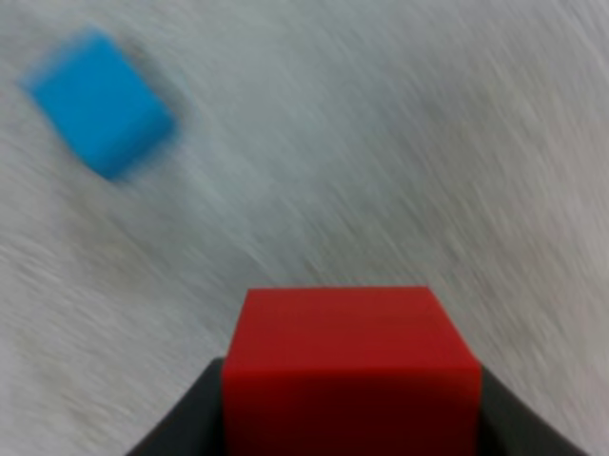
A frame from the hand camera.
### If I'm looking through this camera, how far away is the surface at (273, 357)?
About 3.8 inches.

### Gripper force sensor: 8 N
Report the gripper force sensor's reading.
The gripper force sensor reads 8 N.

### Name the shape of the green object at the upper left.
It's blue, not green, and block-shaped.

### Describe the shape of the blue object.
The blue object is shaped like a cube or small block.

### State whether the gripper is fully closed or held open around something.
The gripper is held partly open around a red block.

